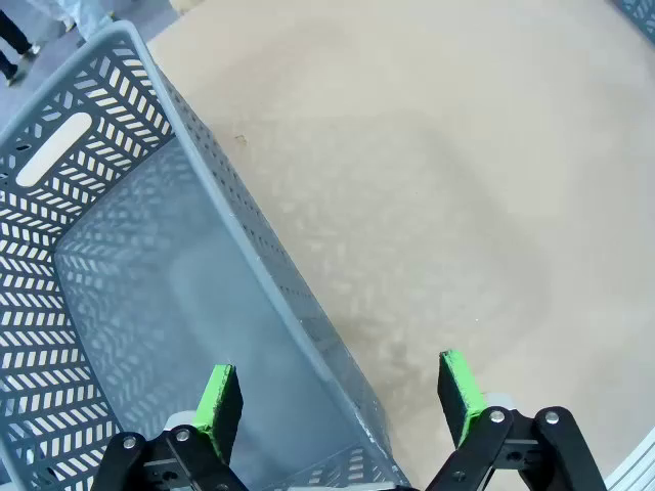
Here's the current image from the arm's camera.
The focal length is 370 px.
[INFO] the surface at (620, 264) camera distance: 22.0 centimetres
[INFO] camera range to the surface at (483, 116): 25.6 centimetres
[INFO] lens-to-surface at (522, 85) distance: 25.5 centimetres
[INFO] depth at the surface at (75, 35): 162.9 centimetres
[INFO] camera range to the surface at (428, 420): 22.7 centimetres
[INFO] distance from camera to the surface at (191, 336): 25.8 centimetres
